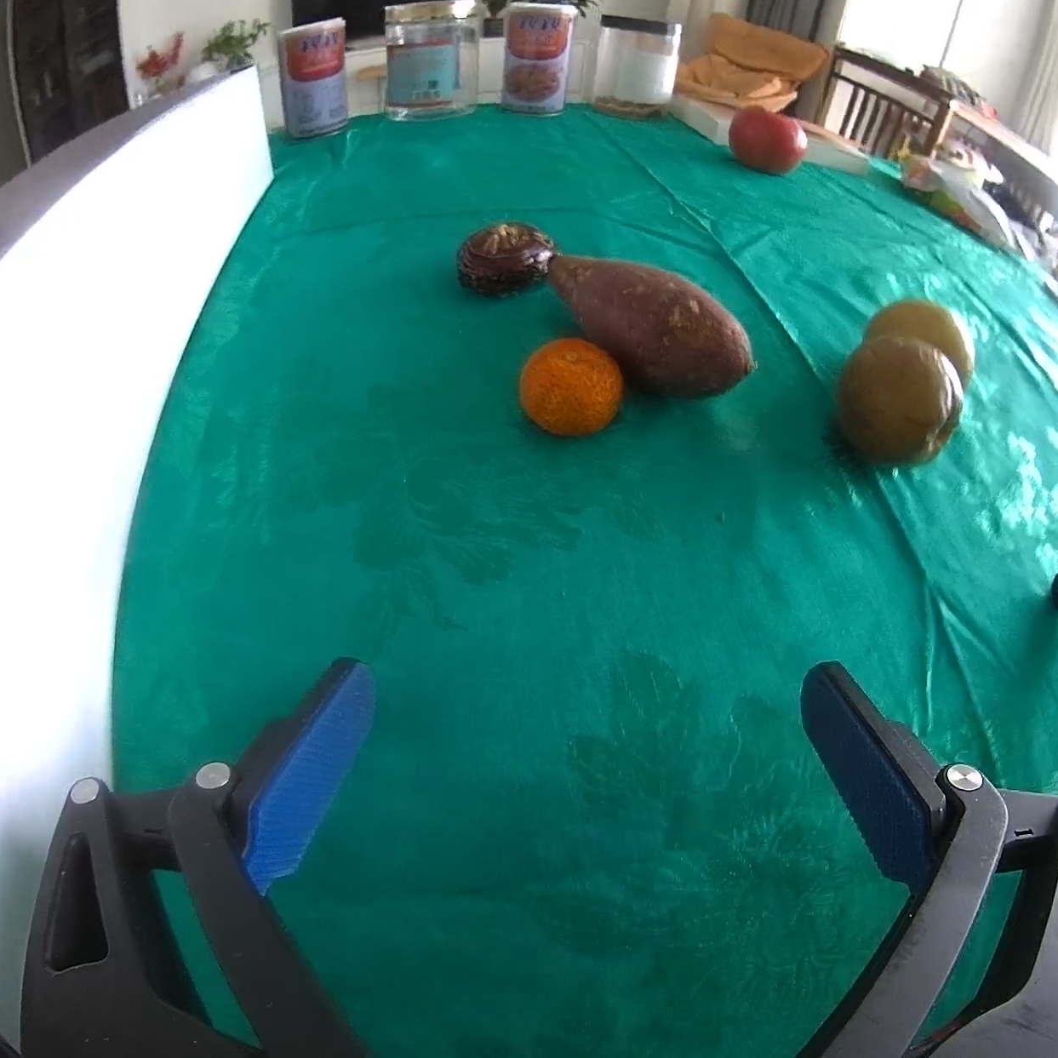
Input: Does nudging the apple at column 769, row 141 toward the left edge of the picture mean closing in on the yellow-orange round fruit at column 570, row 380 sideways?
Output: Yes
Input: After releasing the apple, which way in the camera image should the wrist move to get to the yellow-orange round fruit at column 570, row 380, left or right?
Output: Left
Input: At a constant speed, which of the apple or the yellow-orange round fruit at column 570, row 380 would the camera reach later if heading straight for it?
Output: The apple
Input: Zoomed in at the bottom of this image and scrolling up, which of the yellow-orange round fruit at column 570, row 380 or the apple comes into view first?
Output: The yellow-orange round fruit
